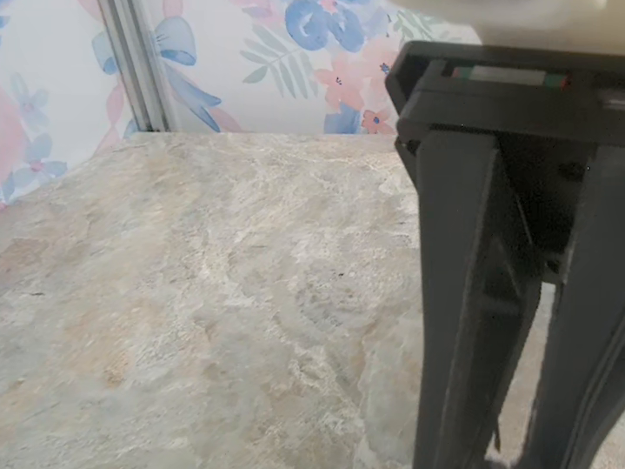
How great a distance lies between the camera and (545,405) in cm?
10.8

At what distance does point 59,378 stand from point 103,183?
302mm

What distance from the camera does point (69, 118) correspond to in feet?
2.661

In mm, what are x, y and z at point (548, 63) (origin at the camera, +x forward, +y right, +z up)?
(129, 55, 38)

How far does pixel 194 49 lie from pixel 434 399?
2.596 feet

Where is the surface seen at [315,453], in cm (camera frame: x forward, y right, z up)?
(34.4, 0.6, -10.8)

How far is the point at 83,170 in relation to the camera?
0.764m

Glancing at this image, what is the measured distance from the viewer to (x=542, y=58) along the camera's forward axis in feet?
0.427

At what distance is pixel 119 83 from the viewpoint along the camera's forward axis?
0.868m

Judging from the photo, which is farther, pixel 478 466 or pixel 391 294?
pixel 391 294

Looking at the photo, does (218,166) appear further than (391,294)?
Yes

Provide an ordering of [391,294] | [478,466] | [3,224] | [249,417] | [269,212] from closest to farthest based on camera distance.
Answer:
[478,466]
[249,417]
[391,294]
[269,212]
[3,224]

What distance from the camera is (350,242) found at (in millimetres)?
518

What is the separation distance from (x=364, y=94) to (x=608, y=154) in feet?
2.232

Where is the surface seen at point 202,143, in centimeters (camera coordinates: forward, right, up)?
(77.6, -12.2, 10.6)

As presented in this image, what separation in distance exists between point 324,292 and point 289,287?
0.099 ft

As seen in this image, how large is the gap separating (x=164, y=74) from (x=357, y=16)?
29.4 cm

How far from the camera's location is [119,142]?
0.820 metres

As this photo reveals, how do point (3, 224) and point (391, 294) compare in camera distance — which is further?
point (3, 224)

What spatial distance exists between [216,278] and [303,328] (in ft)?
0.352

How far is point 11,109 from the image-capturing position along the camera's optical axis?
0.753 meters

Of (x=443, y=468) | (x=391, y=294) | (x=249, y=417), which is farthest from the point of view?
(x=391, y=294)

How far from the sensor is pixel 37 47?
76.9cm
